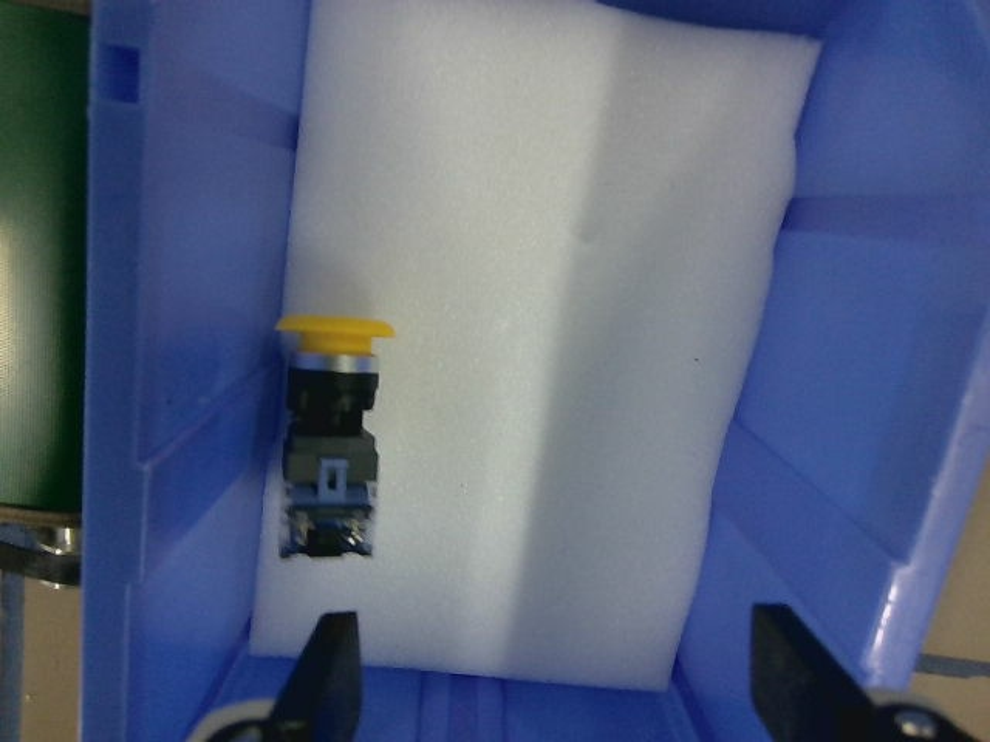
claw alignment to the yellow-capped button	6.6 cm left / 6.2 cm up
forward TCP travel left to the foam	9.9 cm
TCP to the yellow-capped button along tool axis	7.5 cm
up/down move to align with the foam (tool frame)	11.3 cm up
